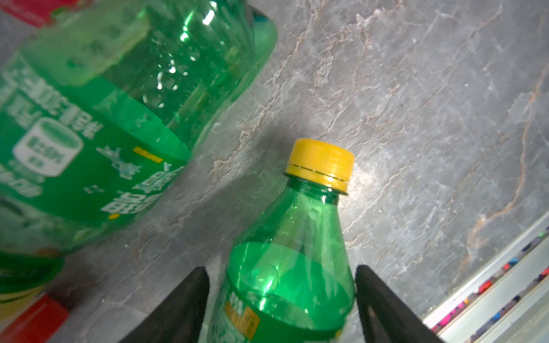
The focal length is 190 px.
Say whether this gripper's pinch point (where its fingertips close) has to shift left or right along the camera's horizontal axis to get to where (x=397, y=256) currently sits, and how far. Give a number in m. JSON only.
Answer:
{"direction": "right", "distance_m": 0.087}

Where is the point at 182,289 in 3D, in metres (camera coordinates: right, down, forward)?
(-0.038, 0.045, 0.077)

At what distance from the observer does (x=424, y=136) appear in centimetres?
13.7

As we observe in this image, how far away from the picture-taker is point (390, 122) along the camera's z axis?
0.13 meters

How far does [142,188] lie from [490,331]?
0.27 meters

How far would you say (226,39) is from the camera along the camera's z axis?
2.61 inches

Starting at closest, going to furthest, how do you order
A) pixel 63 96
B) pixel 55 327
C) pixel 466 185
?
1. pixel 63 96
2. pixel 55 327
3. pixel 466 185

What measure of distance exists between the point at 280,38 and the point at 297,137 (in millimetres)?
57

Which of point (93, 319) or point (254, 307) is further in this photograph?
point (93, 319)

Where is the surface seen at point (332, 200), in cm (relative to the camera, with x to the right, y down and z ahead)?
(2.4, 1.3, 8.7)

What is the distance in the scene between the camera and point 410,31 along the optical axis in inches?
5.14

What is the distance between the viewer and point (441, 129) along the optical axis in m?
0.14

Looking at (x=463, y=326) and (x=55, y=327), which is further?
(x=463, y=326)

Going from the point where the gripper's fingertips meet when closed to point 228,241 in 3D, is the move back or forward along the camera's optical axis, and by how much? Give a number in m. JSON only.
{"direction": "forward", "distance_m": 0.029}

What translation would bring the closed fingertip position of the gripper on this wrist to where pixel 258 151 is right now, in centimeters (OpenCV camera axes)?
(-1.2, -6.1, 2.8)

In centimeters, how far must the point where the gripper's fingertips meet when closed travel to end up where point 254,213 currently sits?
4.1

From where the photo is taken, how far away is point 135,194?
0.07m

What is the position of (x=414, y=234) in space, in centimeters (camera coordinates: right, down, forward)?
(9.9, 4.5, 14.1)

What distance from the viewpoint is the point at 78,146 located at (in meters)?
0.06

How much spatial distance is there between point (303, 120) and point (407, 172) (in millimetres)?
82

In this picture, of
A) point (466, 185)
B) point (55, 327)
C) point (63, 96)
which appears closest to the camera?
point (63, 96)

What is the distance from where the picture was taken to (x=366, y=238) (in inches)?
5.35

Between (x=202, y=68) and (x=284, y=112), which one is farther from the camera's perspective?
(x=284, y=112)

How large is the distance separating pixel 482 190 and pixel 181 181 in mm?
217

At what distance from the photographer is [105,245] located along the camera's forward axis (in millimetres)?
113

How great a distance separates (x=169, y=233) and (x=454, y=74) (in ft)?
0.71

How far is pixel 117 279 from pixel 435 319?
0.745ft
